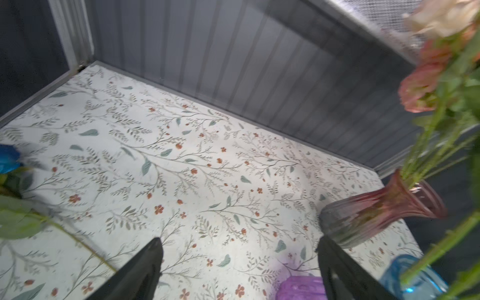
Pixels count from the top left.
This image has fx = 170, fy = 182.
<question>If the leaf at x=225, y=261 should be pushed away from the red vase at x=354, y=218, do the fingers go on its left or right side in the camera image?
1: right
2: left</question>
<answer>1: right</answer>
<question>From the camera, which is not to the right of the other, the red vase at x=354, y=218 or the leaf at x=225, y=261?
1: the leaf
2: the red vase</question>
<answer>1: the leaf</answer>
